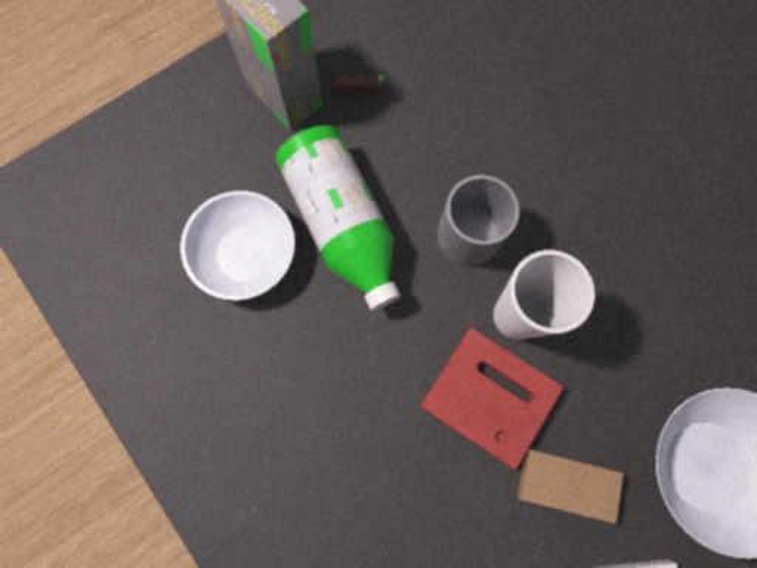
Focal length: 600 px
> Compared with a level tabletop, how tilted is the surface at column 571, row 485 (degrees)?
0
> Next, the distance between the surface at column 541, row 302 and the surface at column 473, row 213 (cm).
11.1
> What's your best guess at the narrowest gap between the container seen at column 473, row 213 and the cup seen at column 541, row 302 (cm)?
3.1
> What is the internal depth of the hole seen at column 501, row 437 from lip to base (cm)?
0.6
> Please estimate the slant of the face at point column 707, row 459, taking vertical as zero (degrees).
90
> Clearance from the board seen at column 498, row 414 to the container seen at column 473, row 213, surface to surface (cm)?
6.4
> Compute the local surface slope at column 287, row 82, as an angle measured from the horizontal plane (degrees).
90
